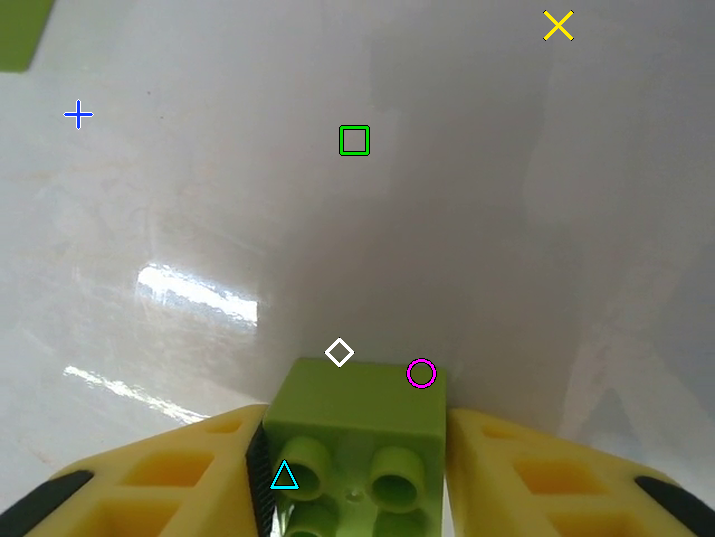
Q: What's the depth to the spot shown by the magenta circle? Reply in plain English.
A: It's 8.7 cm away.
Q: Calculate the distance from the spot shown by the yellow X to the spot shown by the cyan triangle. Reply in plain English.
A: The distance is about 8.3 cm.
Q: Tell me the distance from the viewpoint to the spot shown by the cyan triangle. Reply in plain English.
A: 7.6 cm, roughly.
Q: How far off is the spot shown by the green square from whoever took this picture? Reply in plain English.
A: I'd say 7.4 cm.
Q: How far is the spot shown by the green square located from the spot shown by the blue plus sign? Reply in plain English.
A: ~5.3 cm
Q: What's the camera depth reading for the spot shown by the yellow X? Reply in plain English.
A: It's 6.2 cm away.
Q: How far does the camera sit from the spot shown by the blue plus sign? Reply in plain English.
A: Depth: 8.1 cm.
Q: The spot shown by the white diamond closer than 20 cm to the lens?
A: yes
